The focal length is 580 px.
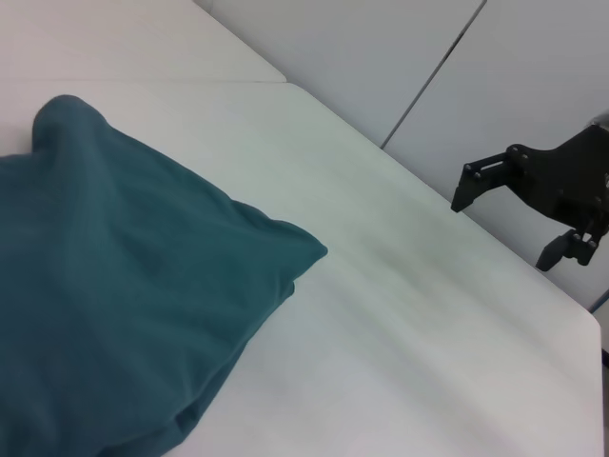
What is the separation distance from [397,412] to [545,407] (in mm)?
204

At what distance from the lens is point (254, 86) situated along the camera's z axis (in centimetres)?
83.3

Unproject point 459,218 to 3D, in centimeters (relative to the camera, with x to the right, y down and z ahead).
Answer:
(23.7, -2.0, 85.7)

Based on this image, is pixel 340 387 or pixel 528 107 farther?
pixel 528 107

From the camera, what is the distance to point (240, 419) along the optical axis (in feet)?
1.103

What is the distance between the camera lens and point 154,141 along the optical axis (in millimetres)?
545

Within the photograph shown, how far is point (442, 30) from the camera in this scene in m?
0.850

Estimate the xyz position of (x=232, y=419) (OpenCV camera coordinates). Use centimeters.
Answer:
(-3.7, 10.7, 33.3)

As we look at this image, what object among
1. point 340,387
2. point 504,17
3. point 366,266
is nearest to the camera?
point 340,387

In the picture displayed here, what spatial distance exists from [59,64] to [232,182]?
20.1 centimetres

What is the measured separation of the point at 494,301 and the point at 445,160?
0.288m

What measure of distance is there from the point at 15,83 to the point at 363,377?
376mm

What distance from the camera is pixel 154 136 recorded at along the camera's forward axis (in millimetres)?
552

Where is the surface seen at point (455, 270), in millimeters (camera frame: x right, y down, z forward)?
(186, 46, 689)

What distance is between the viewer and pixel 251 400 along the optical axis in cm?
35.2

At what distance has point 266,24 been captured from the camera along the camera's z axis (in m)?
0.974

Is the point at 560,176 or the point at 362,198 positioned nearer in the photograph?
the point at 560,176

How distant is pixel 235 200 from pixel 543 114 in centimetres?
52.5

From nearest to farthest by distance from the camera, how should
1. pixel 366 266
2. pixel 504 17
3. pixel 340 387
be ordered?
pixel 340 387
pixel 366 266
pixel 504 17

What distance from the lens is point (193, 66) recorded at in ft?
2.508

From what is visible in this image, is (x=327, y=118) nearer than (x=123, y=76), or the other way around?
(x=123, y=76)

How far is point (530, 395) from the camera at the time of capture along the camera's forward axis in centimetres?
54.5

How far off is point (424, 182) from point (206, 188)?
0.504m
